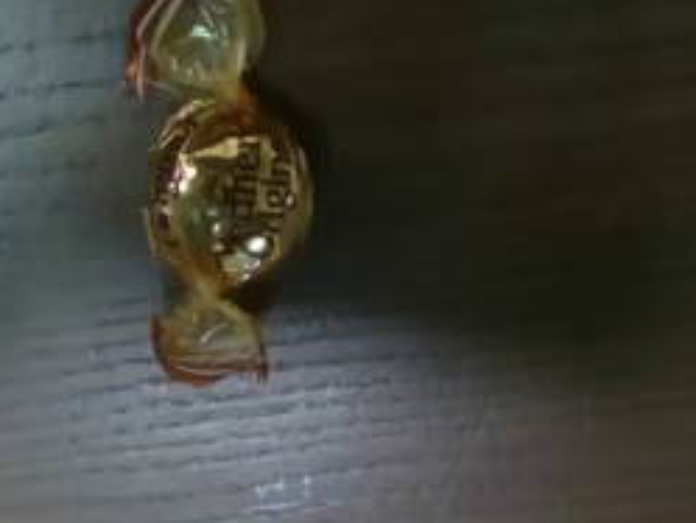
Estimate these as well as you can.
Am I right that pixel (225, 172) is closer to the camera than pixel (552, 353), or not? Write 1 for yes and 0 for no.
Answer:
1
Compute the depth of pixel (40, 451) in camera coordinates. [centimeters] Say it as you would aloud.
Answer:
Fourteen centimetres
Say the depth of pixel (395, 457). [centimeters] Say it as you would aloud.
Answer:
Fifteen centimetres
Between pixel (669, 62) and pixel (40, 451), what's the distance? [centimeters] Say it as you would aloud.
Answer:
Eleven centimetres
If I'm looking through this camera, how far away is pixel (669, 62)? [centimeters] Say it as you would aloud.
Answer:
Thirteen centimetres
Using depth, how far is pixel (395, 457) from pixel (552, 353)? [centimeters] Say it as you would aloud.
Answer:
Three centimetres
